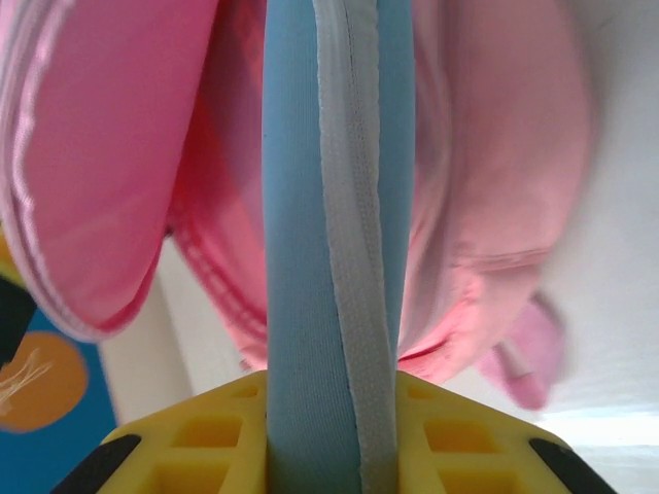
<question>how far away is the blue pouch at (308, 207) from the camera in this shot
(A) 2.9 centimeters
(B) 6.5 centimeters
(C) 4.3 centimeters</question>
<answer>B</answer>
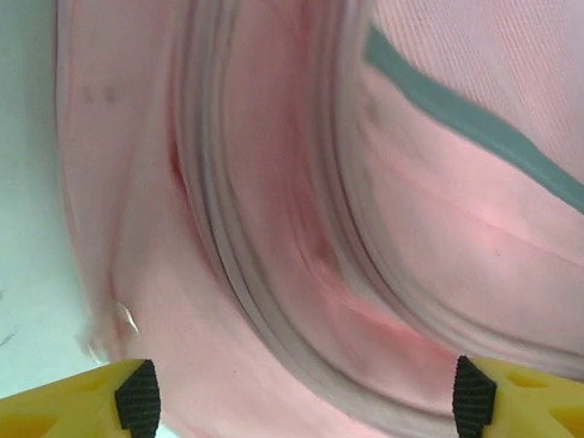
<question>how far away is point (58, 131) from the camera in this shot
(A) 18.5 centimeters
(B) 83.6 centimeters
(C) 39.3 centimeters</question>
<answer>A</answer>
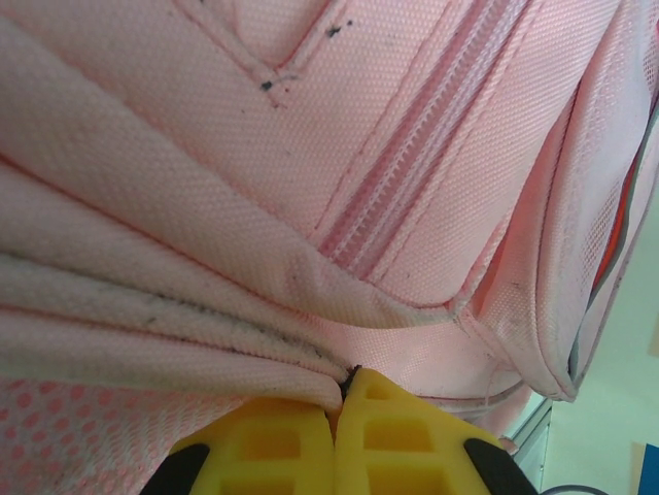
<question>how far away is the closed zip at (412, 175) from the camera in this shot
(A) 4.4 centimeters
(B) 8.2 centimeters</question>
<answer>B</answer>
